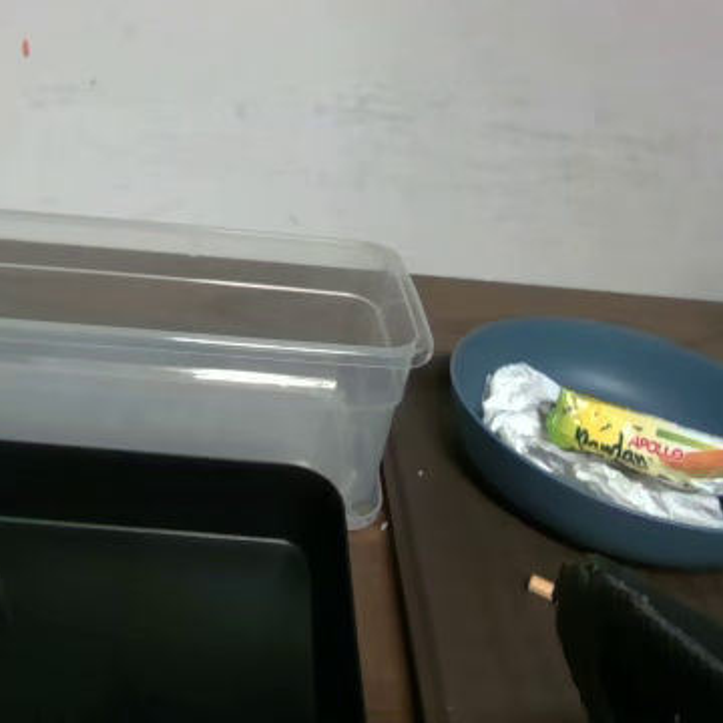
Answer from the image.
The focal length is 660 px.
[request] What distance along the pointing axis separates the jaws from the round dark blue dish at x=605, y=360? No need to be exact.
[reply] 33 cm
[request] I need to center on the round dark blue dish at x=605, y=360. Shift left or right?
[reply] right
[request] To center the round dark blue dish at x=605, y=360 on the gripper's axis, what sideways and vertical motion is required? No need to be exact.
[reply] 22 cm right and 12 cm down
